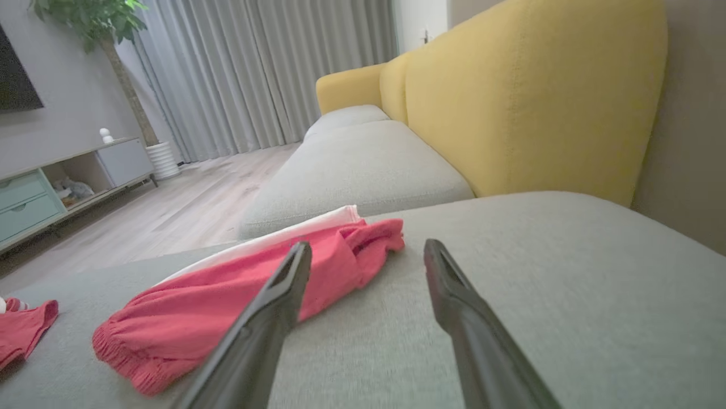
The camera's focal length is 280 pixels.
depth of point (x=210, y=157) (meters) = 3.54
which farther point (x=123, y=276) or point (x=474, y=79) = point (x=474, y=79)
point (x=451, y=226) vs point (x=603, y=374) closest = point (x=603, y=374)
